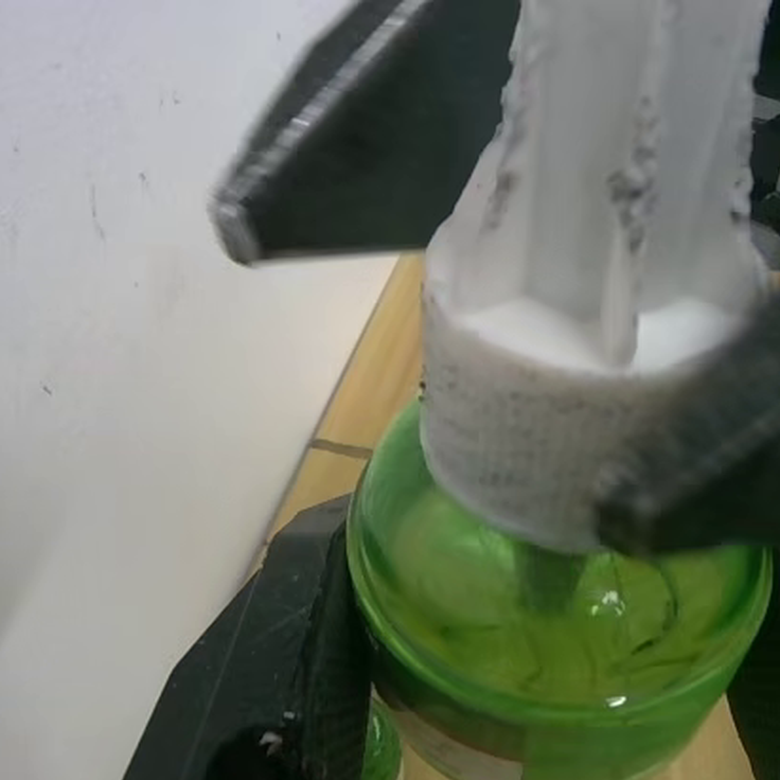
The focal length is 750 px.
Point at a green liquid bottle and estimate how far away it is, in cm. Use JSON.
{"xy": [548, 676], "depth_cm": 6.3}
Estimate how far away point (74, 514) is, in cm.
22.6
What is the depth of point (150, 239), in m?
0.258
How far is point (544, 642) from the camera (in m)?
0.064
